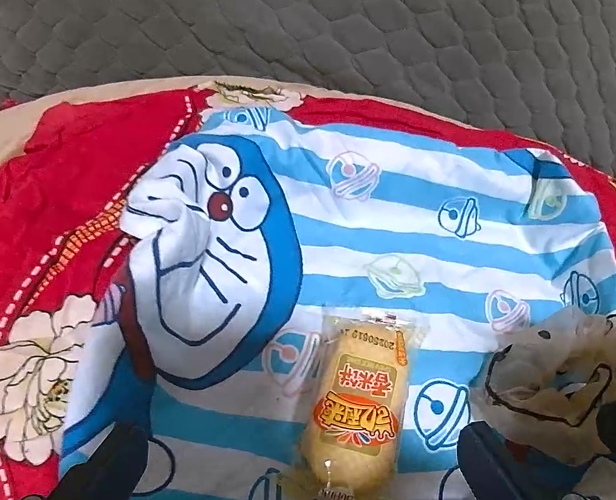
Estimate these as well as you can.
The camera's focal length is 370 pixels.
Pixel 2,255 is how far from pixel 407,216 in m?
0.286 meters

For this photo, is pixel 407,216 or pixel 208,327 closer to the camera?
pixel 208,327

What's the depth of pixel 14,298 in this frame in m?
0.166 meters

closest to cam between pixel 79,492 and pixel 2,255?
pixel 79,492

Please compute the straight-line distance between pixel 348,469 and pixel 284,129. (Unit: m)
0.208 meters

